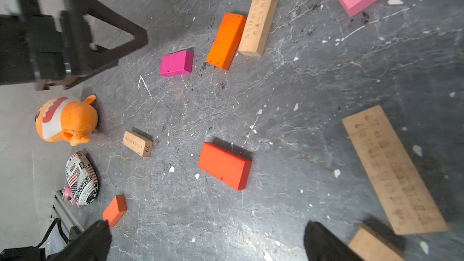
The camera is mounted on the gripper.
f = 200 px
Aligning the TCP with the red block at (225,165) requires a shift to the right.
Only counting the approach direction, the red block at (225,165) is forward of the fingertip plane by 10.9 cm.
